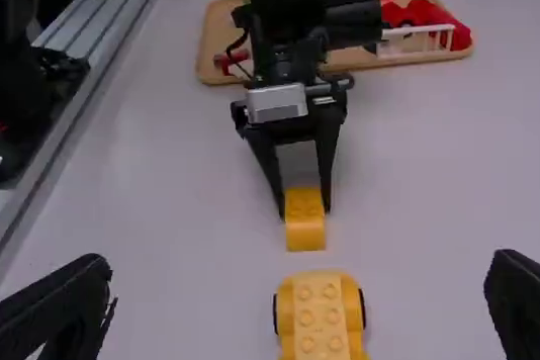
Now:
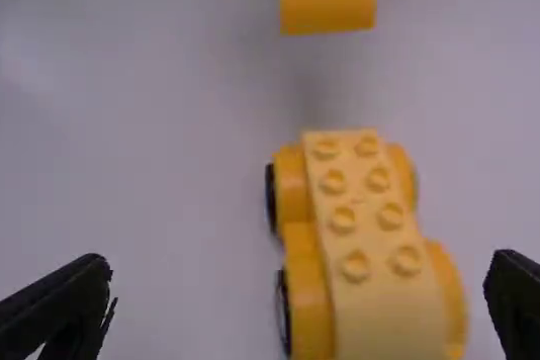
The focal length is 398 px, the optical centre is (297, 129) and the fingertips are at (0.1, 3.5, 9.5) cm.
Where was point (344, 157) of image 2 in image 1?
[314, 299]
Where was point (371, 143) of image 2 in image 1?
[333, 288]
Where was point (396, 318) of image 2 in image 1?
out of view
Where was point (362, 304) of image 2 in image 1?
out of view
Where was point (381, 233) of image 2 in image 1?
[328, 353]
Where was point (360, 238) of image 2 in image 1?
[315, 355]
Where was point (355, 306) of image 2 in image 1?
out of view
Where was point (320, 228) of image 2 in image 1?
[295, 346]
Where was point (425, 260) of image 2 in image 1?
out of view
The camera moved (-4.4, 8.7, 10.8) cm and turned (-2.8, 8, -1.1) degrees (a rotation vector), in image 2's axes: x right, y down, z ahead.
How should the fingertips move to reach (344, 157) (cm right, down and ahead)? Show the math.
In image 1: (314, 299)
Lens distortion: small
Corrected for the turn = (314, 299) rotated by (2.8, -8, 1.1) degrees = (255, 277)
Parallax in y = 277 − 157 = 120 px
Pixels from centre = 277 − 129 = 148 px
Depth = (focal length × move down − pixels from centre × move ahead) ÷ parallax = (398 × 8.7 − 148 × 10.8) ÷ 120 = (3462.6 − 1598.4) ÷ 120 = 1864.2 ÷ 120 = 15.5 cm
Right of the camera = (x − centre x) × depth ÷ focal length = (344 − 297) × 15.5 ÷ 398 = 1.8 cm
Down from the camera = (y − centre y) × depth ÷ focal length = (157 − 129) × 15.5 ÷ 398 = 1.1 cm
From the fingertips = (right, down, depth) − fingertips = (1.8, 1.1, 15.5) − (0.1, 3.5, 9.5) = (1.7, -2.4, 6.0) cm
Between the fingers? no
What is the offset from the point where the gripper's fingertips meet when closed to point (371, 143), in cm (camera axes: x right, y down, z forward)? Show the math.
In image 1: (333, 288)
Lens distortion: small
Corrected for the turn = (333, 288) rotated by (2.8, -8, 1.1) degrees = (274, 266)
Parallax in y = 266 − 143 = 123 px
Pixels from centre = 266 − 129 = 137 px
Depth = (focal length × move down − pixels from centre × move ahead) ÷ parallax = (398 × 8.7 − 137 × 10.8) ÷ 123 = (3462.6 − 1479.6) ÷ 123 = 1983 ÷ 123 = 16.1 cm
Right of the camera = (x − centre x) × depth ÷ focal length = (371 − 297) × 16.1 ÷ 398 = 3.0 cm
Down from the camera = (y − centre y) × depth ÷ focal length = (143 − 129) × 16.1 ÷ 398 = 0.6 cm
From the fingertips = (right, down, depth) − fingertips = (3.0, 0.6, 16.1) − (0.1, 3.5, 9.5) = (2.9, -2.9, 6.6) cm
Between the fingers? no
